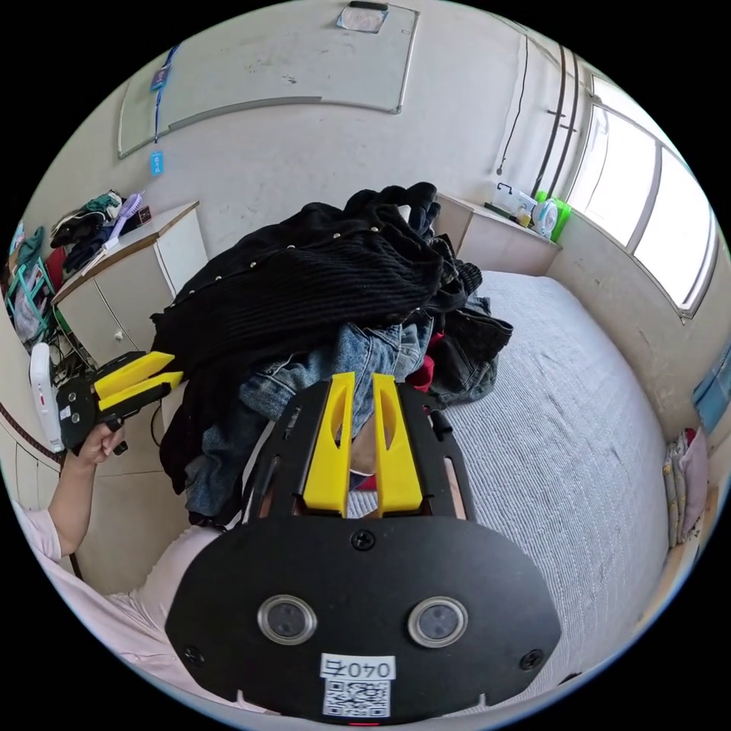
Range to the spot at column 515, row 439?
about 51 centimeters
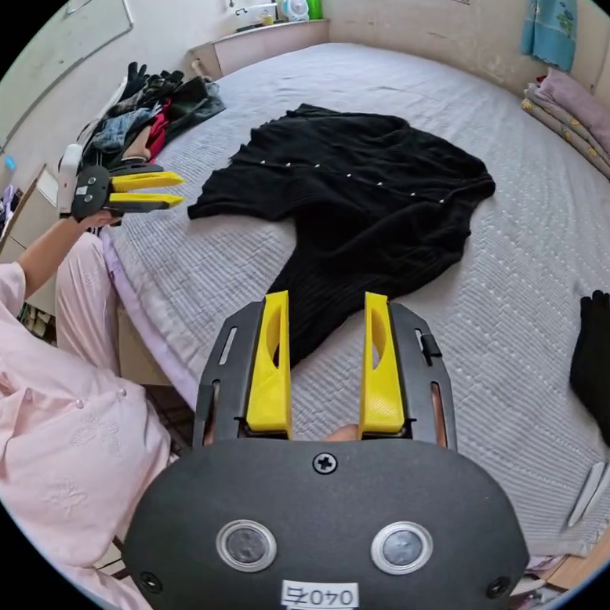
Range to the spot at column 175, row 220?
about 35 centimeters
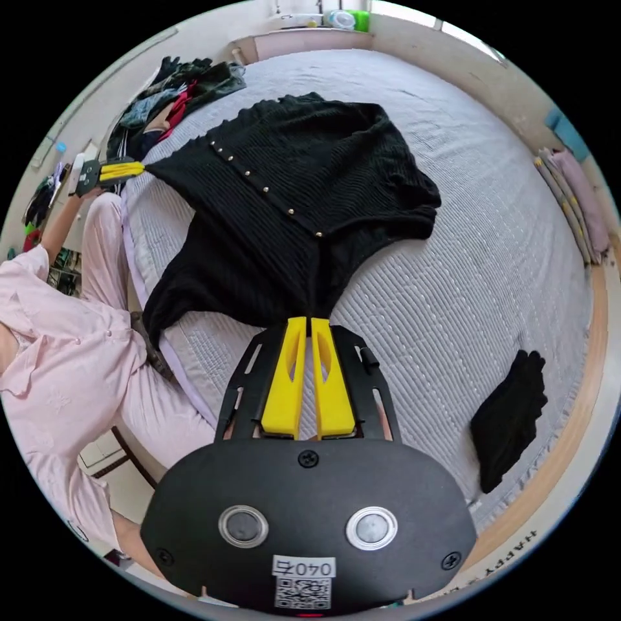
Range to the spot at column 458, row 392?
about 20 centimeters
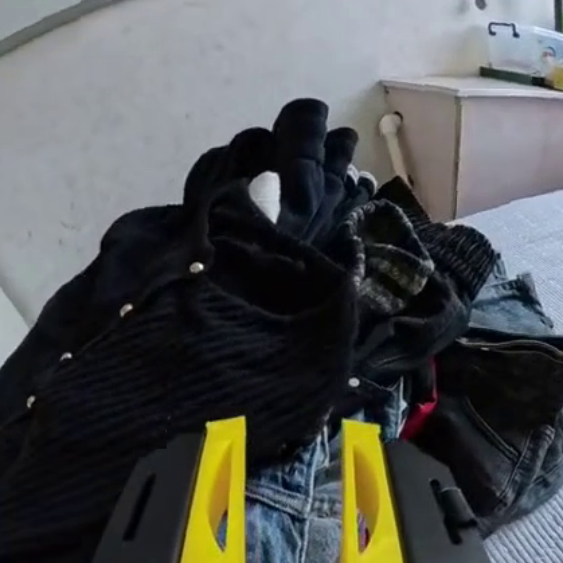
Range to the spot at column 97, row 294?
about 36 centimeters
